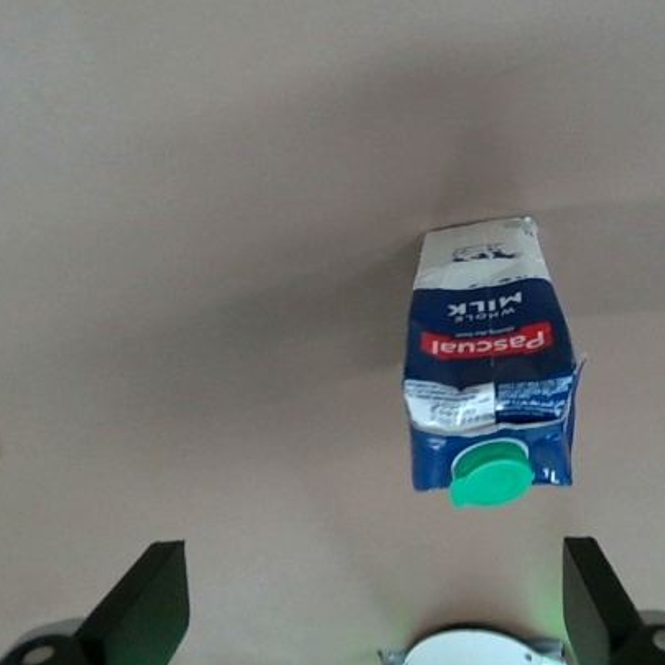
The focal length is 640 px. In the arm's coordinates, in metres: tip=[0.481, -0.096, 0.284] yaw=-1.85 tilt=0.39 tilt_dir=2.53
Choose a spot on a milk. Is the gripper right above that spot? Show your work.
Milk: at (491, 356)
Spot straight below the gripper: (453, 202)
Offset right in the picture ≈ 0.029 m
Offset up in the picture ≈ -0.011 m
Picture right, in the arm's axes = (cos(yaw), sin(yaw)) = (cos(-1.85), sin(-1.85)) = (-0.276, -0.961)
Picture up, in the arm's axes = (-sin(yaw), cos(yaw)) = (0.961, -0.276)
Move = offset right * picture right + offset up * picture up = 0.029 * (-0.276, -0.961) + (-0.011) * (0.961, -0.276) = (-0.019, -0.025) m
New position = tip + move = (0.481, -0.096) + (-0.019, -0.025) = (0.462, -0.121) m
Length of the move = sqrt((-0.019)^2 + (-0.025)^2) = 0.031 m
Lined up (within 0.02 m)? 0.031 >= 0.02, so no
